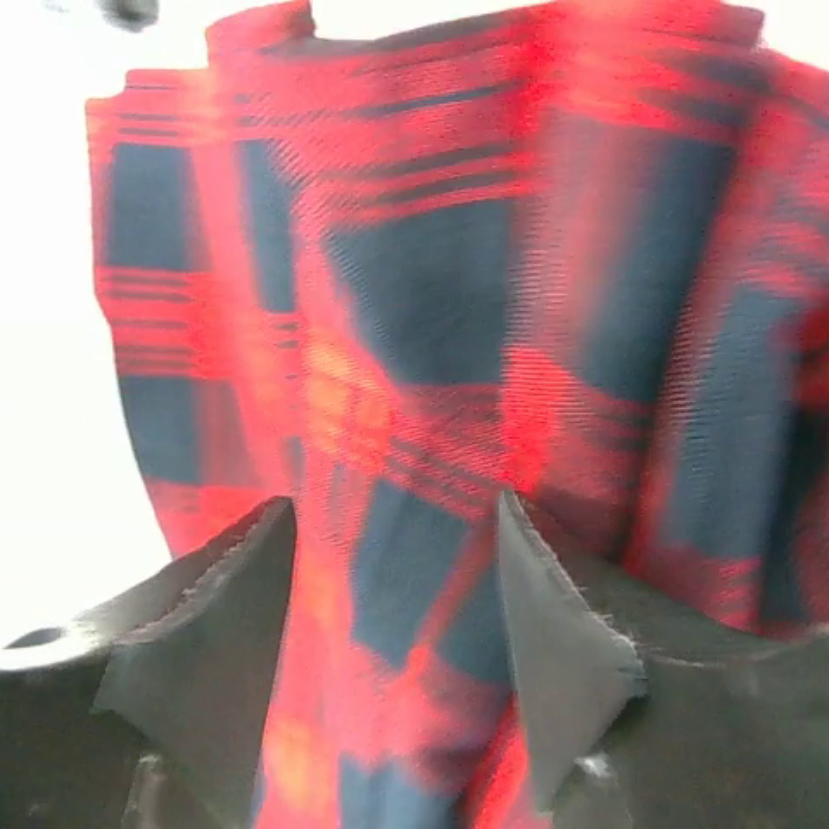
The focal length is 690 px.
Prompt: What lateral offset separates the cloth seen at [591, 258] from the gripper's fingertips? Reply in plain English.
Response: 3.9 cm right or so.

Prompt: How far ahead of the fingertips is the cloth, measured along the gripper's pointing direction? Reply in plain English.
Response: About 2.8 cm along the axis.

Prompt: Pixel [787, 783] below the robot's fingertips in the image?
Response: Yes.

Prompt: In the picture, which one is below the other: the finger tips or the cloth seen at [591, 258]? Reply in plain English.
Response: The finger tips appear below the cloth seen at [591, 258] in the picture.

